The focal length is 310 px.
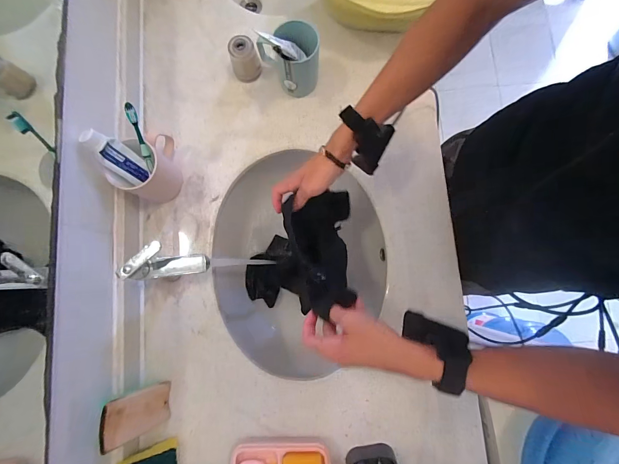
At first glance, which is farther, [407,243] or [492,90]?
[492,90]

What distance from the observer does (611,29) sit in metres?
1.359

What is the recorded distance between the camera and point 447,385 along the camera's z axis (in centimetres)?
32.4

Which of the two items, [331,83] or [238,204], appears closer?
[331,83]

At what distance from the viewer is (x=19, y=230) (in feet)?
2.446

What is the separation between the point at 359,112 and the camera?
1.335ft

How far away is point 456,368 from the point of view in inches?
13.09

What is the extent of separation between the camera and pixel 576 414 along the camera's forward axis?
0.285m

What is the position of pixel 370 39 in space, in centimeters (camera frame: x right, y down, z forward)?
(12.7, -39.8, 63.8)

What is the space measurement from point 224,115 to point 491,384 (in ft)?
1.939

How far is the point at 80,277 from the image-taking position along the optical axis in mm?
473

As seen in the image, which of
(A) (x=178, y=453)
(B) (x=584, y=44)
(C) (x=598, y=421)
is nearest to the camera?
(C) (x=598, y=421)

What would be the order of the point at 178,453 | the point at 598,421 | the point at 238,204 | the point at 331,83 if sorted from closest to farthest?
the point at 598,421
the point at 178,453
the point at 331,83
the point at 238,204

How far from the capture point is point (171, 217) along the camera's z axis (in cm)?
58.3

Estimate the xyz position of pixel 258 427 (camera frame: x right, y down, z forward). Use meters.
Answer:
(-0.086, 0.332, 0.531)

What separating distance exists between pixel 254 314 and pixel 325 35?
1.992 feet

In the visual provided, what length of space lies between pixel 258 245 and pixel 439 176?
0.423 m

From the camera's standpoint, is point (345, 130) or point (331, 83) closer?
point (345, 130)

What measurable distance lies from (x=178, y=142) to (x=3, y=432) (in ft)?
1.880

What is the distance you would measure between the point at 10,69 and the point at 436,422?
997 millimetres

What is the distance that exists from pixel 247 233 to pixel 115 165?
305 millimetres

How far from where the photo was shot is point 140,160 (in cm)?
52.4

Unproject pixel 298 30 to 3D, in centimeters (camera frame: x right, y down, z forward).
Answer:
(-1.9, -34.5, 53.1)
